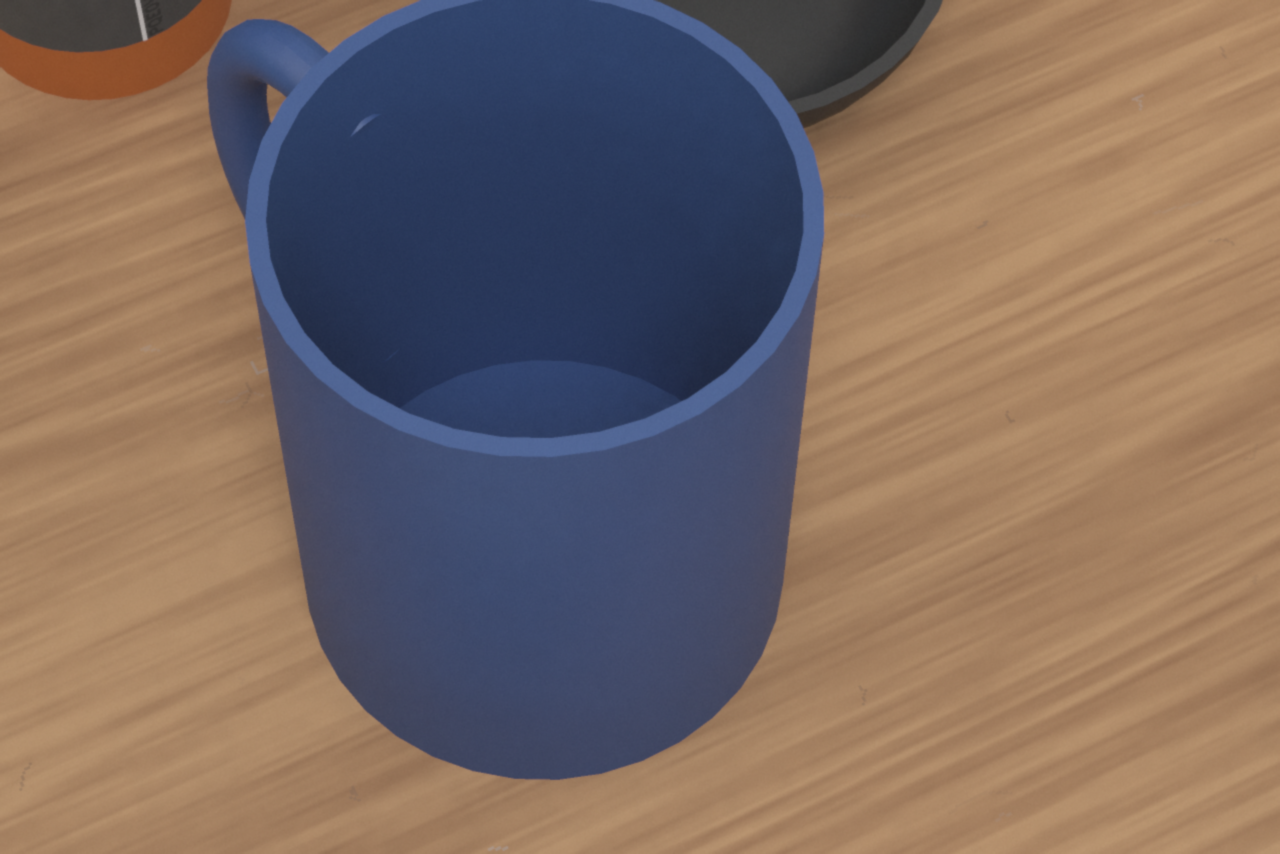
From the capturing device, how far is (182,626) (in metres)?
0.53

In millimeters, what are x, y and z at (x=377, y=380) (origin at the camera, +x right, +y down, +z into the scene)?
(-46, -8, 533)

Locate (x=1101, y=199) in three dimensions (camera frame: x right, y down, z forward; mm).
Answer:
(87, -43, 577)

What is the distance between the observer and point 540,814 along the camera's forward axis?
511 mm

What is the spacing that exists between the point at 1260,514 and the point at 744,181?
127mm

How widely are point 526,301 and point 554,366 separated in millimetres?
20

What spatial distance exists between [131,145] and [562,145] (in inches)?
4.71

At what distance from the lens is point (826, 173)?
1.901ft

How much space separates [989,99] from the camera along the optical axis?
589 mm

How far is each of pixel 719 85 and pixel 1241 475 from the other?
14.0cm

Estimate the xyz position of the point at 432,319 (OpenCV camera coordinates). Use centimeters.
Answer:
(-3.6, -1.9, 53.1)

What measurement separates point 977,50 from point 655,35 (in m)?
0.15

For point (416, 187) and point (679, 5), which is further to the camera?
point (679, 5)

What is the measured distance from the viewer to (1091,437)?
551 mm

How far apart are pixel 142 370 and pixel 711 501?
146mm

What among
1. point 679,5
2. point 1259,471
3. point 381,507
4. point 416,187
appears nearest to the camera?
point 381,507

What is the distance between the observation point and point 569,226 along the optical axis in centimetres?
51.6

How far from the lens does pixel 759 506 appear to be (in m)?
0.47

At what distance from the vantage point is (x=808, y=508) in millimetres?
542

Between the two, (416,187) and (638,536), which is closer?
(638,536)

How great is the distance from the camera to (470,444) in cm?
42.2

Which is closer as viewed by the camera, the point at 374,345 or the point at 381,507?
the point at 381,507

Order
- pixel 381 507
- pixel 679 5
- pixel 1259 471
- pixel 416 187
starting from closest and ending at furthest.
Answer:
pixel 381 507 → pixel 416 187 → pixel 1259 471 → pixel 679 5
